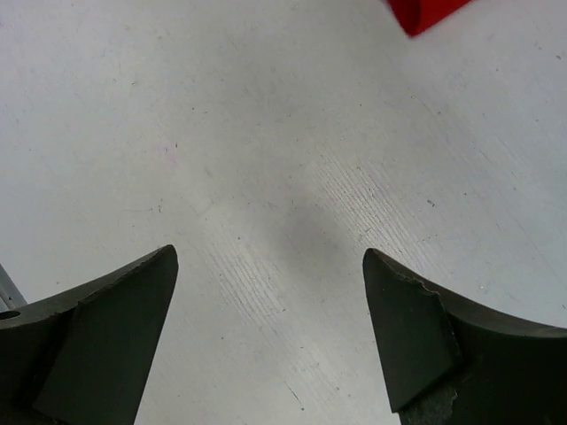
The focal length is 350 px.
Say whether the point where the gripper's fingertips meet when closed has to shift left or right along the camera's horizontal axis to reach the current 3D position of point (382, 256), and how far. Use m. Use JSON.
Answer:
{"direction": "right", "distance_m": 0.045}

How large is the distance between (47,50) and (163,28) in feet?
0.365

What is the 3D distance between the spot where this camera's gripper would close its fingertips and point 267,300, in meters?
0.153

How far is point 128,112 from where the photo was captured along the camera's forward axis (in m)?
0.304

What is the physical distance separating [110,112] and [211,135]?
9.6 centimetres

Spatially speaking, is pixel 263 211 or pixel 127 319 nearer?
pixel 127 319

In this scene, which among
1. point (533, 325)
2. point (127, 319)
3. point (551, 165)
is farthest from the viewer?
point (551, 165)

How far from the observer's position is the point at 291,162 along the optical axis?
0.949ft

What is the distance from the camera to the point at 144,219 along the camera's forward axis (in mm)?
304

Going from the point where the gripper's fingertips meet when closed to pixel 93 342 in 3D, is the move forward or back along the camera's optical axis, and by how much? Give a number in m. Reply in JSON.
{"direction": "back", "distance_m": 0.065}

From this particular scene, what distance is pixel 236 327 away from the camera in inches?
11.66

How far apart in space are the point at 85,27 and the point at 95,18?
0.47 inches

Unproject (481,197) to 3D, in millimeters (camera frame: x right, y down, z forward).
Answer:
(157, -17, 273)

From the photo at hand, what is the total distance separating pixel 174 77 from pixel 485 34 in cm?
25.7

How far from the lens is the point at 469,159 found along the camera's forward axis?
274 mm

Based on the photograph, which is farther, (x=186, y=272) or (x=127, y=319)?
(x=186, y=272)

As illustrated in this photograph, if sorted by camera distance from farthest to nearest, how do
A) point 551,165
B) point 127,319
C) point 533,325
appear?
point 551,165
point 127,319
point 533,325

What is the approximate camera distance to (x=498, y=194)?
272 millimetres

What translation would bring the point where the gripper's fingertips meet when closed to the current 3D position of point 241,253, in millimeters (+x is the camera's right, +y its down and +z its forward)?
(-30, 14, 145)

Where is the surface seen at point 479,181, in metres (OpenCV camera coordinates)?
(0.155, -0.029, 0.273)

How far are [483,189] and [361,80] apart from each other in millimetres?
130

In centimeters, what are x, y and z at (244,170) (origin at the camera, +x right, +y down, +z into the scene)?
(-3.4, -4.0, 29.4)

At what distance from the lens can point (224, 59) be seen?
29.4cm

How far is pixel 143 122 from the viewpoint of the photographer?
0.303 meters

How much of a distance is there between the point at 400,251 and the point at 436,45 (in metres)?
0.168

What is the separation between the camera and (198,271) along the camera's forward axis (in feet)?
0.981

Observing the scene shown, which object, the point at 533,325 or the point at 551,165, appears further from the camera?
the point at 551,165
